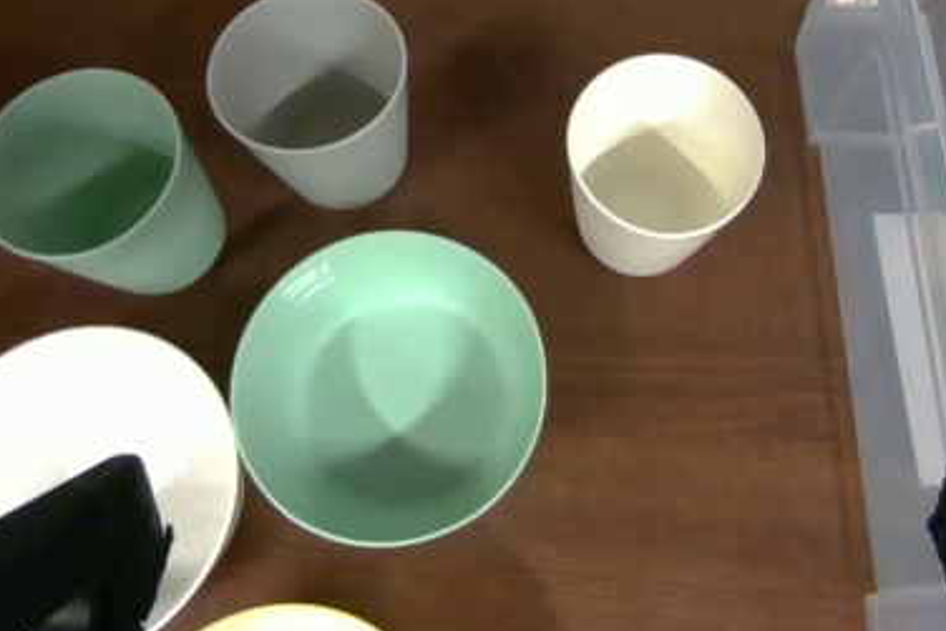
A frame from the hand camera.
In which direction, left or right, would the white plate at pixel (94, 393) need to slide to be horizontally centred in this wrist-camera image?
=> Right
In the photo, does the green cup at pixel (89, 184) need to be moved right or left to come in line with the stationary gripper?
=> Right
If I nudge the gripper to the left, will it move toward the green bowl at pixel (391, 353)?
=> Yes
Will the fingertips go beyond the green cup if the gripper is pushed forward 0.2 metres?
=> No
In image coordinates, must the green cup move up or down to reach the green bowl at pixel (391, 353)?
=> Down
